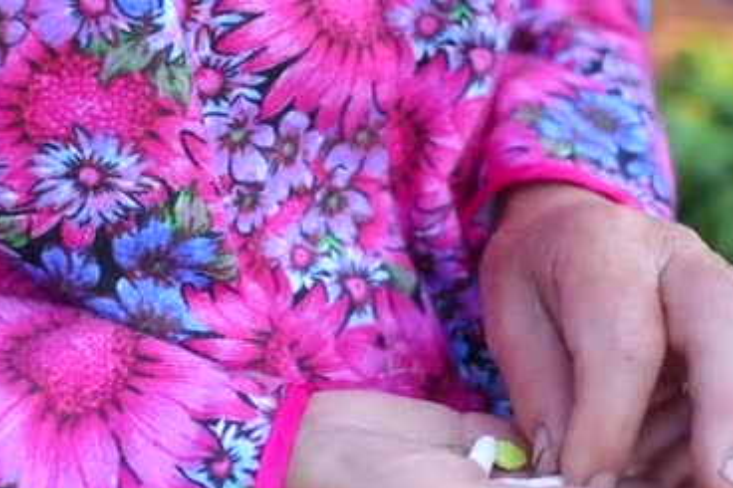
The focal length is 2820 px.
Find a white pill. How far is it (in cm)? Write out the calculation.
Pixel: (534, 483)
Edge pixels: (494, 479), (564, 483)
Size in pixels = √((564 − 494)² + (483 − 479)²) = 70 px
Real size ≈ 2.2 cm
Depth = focal length × real size / size in pixels = 2820 × 2.2 / 70 = 88.6 cm
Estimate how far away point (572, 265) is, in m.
0.956
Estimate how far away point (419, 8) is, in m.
0.951
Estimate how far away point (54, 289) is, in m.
0.886
